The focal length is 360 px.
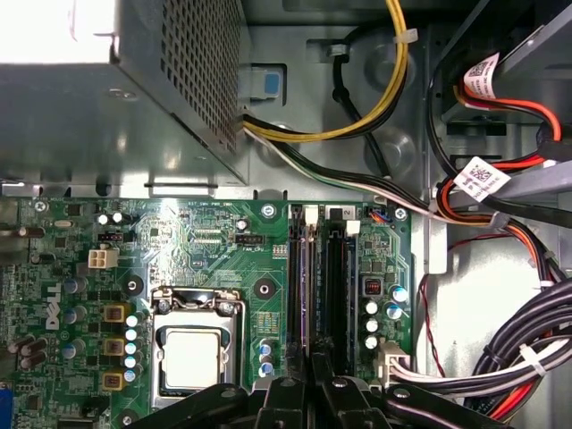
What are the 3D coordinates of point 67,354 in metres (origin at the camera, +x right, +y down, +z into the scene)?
(-0.119, 0.074, 0.192)

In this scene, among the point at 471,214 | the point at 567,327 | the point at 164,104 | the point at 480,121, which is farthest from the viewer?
the point at 480,121

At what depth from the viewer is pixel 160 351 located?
191 millimetres

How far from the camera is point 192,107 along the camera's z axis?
0.101 m

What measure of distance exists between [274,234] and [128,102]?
129 millimetres

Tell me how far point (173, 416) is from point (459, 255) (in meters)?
0.179

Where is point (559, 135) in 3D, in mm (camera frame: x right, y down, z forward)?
(93, -29, 119)

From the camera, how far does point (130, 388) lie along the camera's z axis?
0.197m

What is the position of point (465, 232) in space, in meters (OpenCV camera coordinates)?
(0.105, 0.008, 0.205)

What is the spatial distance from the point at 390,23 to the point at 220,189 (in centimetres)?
14.0

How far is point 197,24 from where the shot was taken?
0.104 metres

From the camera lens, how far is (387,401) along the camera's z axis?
0.097 meters

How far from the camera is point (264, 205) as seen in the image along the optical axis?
198mm

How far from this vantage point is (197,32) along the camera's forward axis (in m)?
0.104

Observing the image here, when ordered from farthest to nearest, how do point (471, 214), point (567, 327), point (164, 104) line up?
point (471, 214) → point (567, 327) → point (164, 104)

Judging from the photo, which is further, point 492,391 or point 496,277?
point 496,277

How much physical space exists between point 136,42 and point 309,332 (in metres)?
0.153

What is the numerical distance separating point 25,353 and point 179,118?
0.179 metres

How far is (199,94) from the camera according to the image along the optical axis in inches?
4.28

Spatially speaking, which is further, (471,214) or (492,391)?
(471,214)

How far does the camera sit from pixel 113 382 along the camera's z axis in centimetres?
19.1

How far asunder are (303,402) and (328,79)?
7.05 inches
